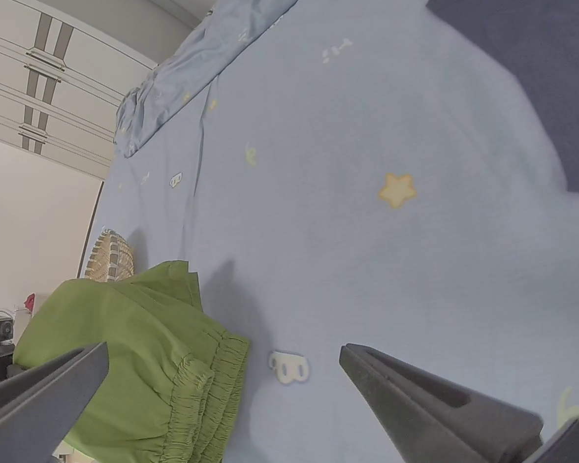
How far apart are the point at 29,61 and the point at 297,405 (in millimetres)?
1796

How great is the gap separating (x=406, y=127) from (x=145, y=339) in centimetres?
33.6

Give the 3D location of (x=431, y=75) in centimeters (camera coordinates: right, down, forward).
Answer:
(15.9, -15.9, 23.8)

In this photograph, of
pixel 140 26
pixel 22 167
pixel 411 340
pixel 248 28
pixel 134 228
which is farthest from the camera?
pixel 22 167

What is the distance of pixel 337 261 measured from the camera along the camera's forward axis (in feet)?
0.828

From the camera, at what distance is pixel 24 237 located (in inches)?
73.08

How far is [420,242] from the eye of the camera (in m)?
0.213

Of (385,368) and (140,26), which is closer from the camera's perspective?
(385,368)

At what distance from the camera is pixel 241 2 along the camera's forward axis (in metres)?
0.483

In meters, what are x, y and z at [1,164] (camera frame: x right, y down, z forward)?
(-2.847, -0.697, 1.457)

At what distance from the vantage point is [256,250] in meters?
0.318

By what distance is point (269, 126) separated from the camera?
373 millimetres

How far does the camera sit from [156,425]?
0.188 m

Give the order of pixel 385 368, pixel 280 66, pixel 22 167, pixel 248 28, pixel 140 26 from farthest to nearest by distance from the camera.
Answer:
1. pixel 22 167
2. pixel 140 26
3. pixel 248 28
4. pixel 280 66
5. pixel 385 368

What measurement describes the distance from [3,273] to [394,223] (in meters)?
3.569

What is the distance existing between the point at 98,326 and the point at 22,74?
1.703 metres

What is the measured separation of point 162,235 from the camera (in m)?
0.479

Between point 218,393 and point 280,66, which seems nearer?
point 218,393

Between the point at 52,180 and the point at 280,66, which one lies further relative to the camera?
the point at 52,180

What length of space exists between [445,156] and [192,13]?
169.9 centimetres

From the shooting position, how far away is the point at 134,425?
0.178 meters

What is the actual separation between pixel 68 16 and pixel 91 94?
523mm

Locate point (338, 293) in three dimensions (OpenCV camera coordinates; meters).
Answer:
(0.047, 0.058, 0.241)
